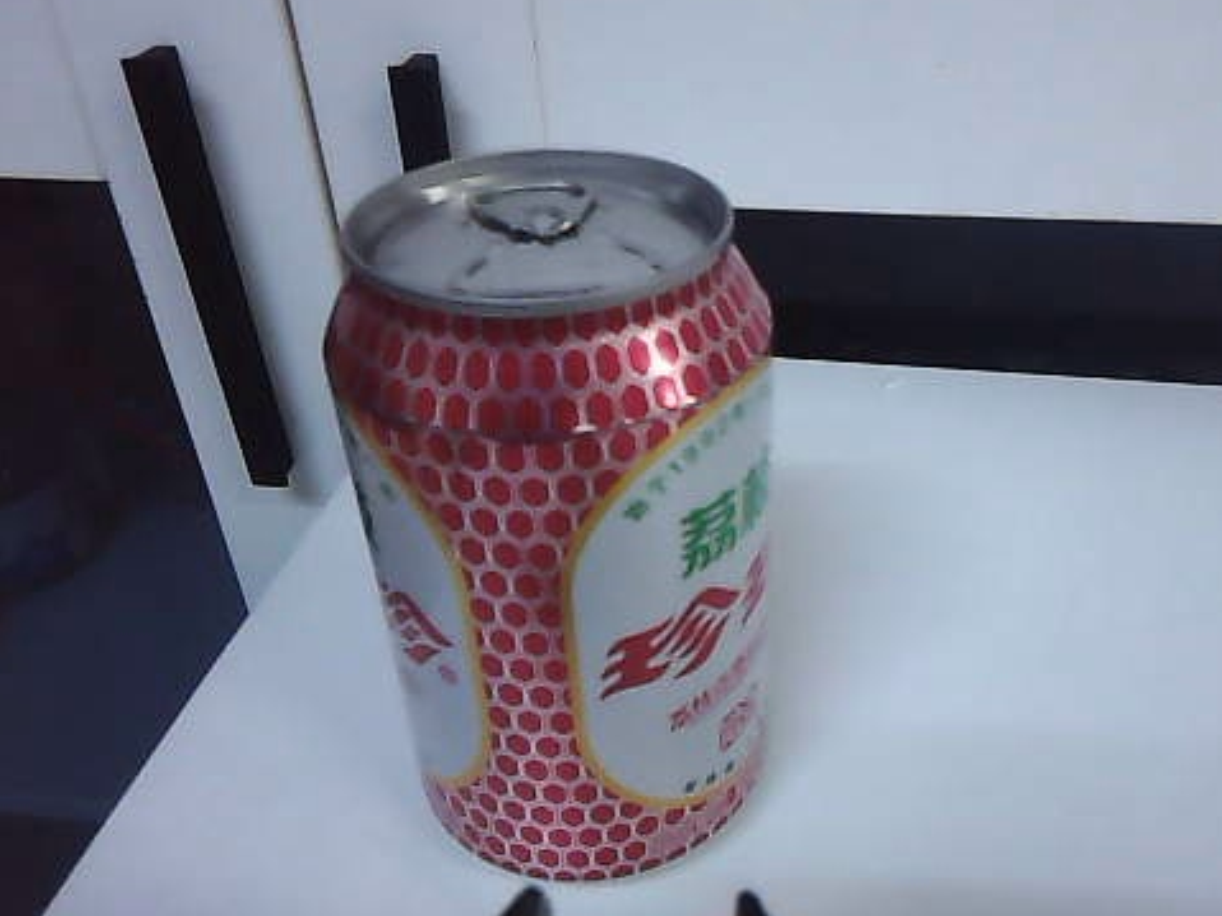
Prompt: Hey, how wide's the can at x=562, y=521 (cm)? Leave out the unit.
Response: 6.0

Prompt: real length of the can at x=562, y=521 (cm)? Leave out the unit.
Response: 12.3

